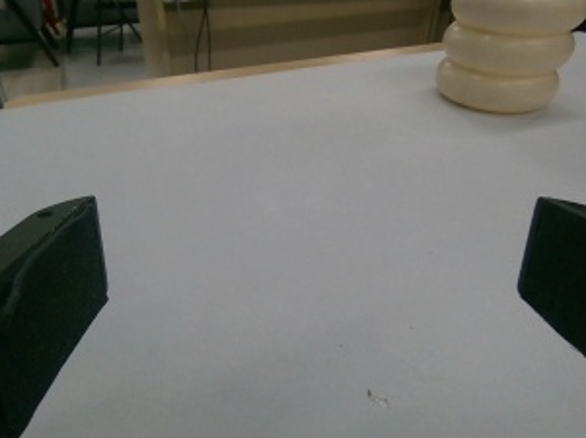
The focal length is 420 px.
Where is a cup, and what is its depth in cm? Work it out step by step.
Location: (509, 43)
Edge pixels: (446, 31), (570, 53)
Apparent size = √((570 − 446)² + (53 − 31)²) = 126 px
True size ≈ 10.0 cm
Distance from the camera = focal length × true size / apparent size = 420 × 10.0 / 126 = 33.3 cm
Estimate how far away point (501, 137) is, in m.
0.33
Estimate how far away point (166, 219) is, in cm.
24.1
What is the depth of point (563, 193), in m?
0.26
